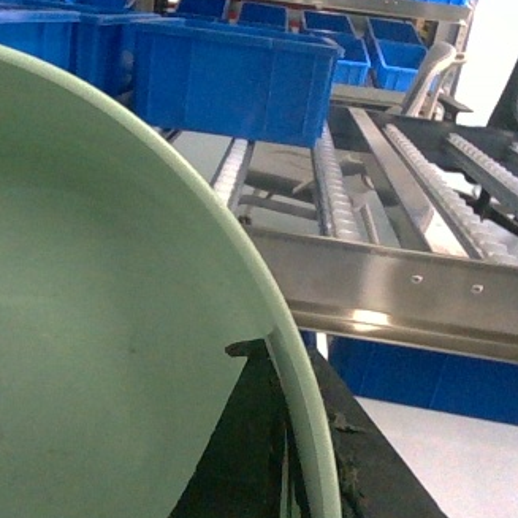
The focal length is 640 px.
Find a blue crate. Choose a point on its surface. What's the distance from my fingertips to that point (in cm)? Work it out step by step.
Where the fingertips would meet: at (281, 365), depth ≈ 10.1 cm
Blue crate: at (241, 81), depth ≈ 103.1 cm
Forward = object depth - fingertip depth = 103.1 - 10.1 = 93.0 cm
Right of the fingertips ≈ 1.7 cm
Down from the fingertips ≈ -25.1 cm
Total distance = √(forward² + right² + down²) = √(93.0² + 1.7² + (-25.1)²) = 96.3 cm
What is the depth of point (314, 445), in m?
0.072
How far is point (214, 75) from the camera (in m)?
1.028
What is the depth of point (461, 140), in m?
1.348
